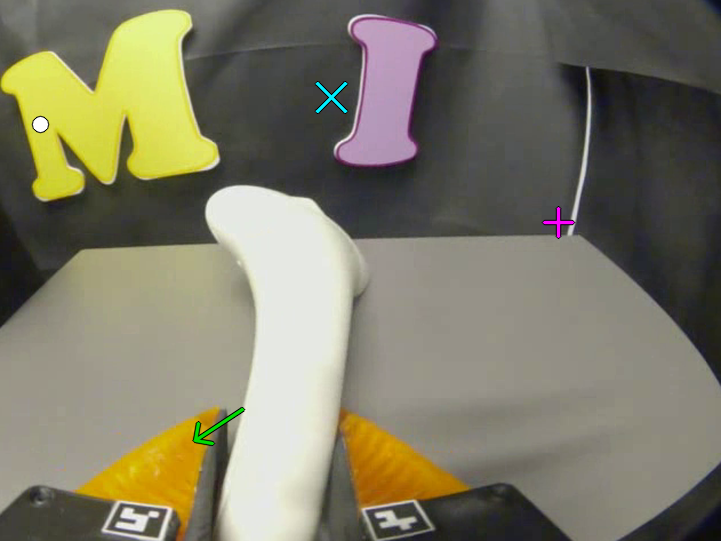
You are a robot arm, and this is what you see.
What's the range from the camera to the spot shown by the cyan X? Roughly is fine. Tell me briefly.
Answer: Somewhere near 511 mm.
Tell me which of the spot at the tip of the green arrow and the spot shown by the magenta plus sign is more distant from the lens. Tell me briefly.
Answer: The spot shown by the magenta plus sign is the more distant one.
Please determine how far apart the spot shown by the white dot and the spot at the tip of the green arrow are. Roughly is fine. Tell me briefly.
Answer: My estimate is 630 mm.
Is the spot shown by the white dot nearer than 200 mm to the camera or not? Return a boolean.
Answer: false
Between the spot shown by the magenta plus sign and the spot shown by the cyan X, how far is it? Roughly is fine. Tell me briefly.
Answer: Around 459 mm, point to point.
